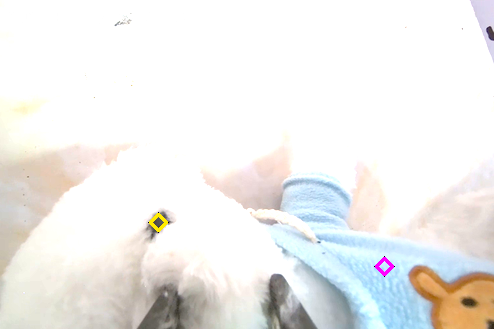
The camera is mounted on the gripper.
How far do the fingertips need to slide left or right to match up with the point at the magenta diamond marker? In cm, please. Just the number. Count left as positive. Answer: -7.0
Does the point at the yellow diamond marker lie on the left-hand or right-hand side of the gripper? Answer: left
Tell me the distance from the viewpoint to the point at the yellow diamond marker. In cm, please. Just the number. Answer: 9.2
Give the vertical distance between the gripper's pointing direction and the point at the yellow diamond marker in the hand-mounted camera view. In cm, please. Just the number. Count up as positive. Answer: +2.6
